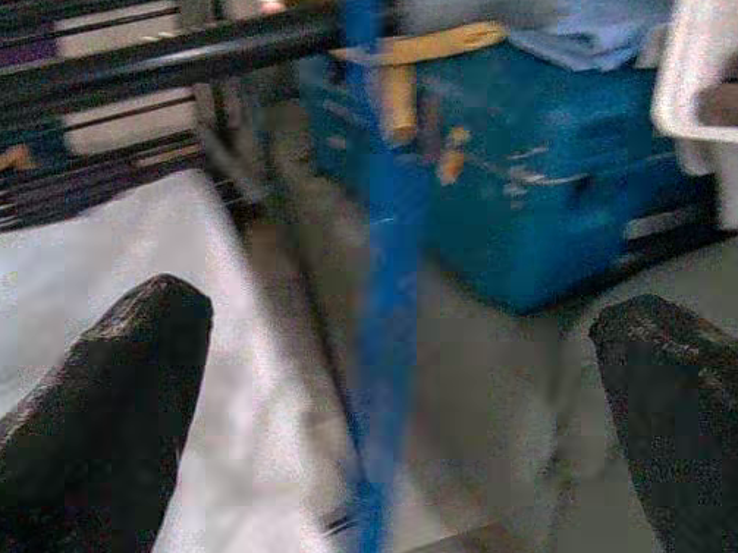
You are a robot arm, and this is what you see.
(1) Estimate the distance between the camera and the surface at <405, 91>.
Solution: That's 67.1 cm.
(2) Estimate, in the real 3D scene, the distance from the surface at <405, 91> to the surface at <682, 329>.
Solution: 62.6 cm or so.
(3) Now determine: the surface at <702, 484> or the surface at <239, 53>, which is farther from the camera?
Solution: The surface at <239, 53> is more distant.
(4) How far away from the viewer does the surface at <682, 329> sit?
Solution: 8.4 cm, roughly.
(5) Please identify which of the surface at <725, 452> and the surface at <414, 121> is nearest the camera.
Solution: The surface at <725, 452> is closest.
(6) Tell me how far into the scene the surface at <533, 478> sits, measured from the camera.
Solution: It's about 65.3 cm away.
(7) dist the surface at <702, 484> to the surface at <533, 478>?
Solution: roughly 62.8 cm
